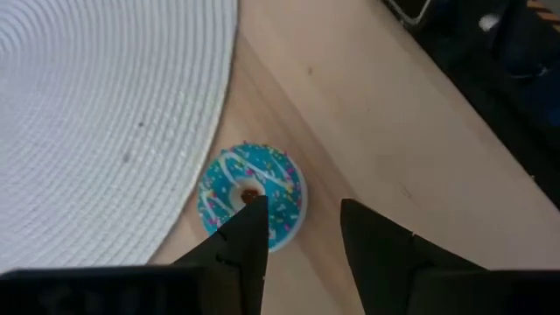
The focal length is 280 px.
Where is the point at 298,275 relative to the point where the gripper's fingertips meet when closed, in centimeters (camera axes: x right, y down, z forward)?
(-0.3, 3.2, 1.7)

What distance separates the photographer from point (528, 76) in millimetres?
119

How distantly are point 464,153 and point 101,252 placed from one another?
0.597 feet

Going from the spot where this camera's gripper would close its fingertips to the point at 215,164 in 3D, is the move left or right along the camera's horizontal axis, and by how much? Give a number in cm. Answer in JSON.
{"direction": "left", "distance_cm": 4.0}

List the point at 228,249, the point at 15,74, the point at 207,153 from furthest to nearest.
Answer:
the point at 15,74 → the point at 207,153 → the point at 228,249

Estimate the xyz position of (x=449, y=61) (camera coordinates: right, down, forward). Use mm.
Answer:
(77, -45, 129)

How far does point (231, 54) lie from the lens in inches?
6.02

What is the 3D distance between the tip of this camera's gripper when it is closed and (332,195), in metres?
0.02

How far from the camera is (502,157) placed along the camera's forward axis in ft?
0.39

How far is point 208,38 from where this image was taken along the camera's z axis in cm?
15.7

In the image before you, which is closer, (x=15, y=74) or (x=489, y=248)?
(x=489, y=248)

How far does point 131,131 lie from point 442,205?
16.0 cm

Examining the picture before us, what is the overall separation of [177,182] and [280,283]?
0.234 feet

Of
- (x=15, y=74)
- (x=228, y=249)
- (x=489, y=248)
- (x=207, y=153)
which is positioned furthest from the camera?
(x=15, y=74)

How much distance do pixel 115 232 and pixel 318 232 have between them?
10.5 centimetres

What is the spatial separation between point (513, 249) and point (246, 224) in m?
0.11

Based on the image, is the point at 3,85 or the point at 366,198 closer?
the point at 366,198

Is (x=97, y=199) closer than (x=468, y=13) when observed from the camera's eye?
No

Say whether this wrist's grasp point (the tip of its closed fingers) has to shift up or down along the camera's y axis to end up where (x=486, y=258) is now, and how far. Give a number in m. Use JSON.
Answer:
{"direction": "down", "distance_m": 0.021}

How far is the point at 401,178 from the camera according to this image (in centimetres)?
12.6

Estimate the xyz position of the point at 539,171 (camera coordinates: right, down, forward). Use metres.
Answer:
(0.106, 0.004, 0.116)

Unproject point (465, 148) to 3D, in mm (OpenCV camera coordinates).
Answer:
(80, -5, 123)

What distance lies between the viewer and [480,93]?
0.12 meters

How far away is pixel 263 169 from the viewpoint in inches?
4.74

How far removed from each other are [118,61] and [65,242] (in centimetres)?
10.6

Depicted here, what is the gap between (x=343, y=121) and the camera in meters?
0.14

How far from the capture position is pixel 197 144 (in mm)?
146
